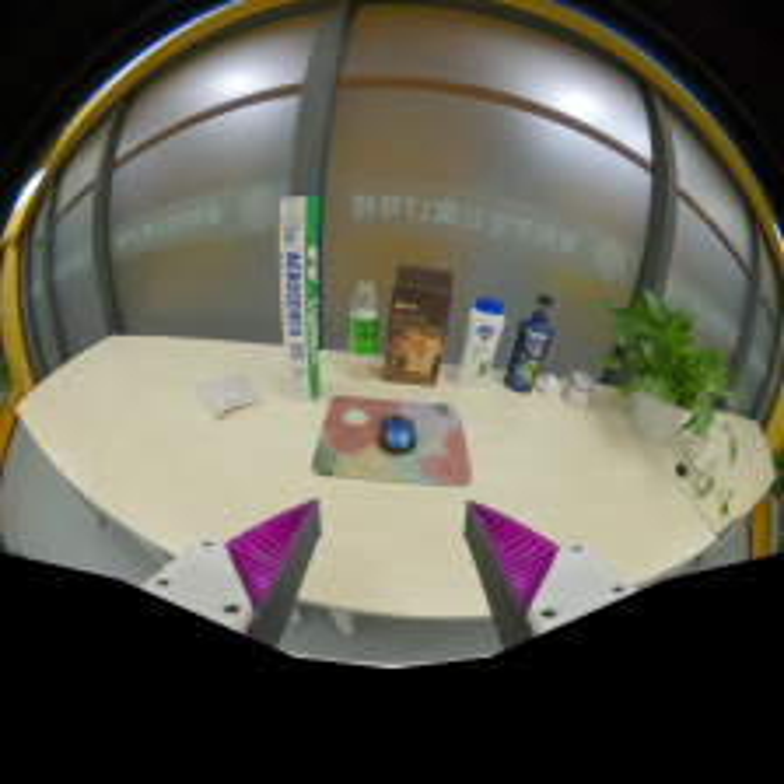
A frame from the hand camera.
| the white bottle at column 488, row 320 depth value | 593mm |
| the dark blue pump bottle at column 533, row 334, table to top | 223mm |
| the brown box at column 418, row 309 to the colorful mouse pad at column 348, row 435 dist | 272mm |
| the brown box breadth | 104mm |
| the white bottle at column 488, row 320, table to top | 192mm |
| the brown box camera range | 579mm |
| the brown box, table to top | 242mm |
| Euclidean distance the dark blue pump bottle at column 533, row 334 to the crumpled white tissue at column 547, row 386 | 159mm |
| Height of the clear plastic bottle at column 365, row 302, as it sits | 201mm |
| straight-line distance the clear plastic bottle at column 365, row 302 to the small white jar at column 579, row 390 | 535mm |
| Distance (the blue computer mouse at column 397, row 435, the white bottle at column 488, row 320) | 304mm |
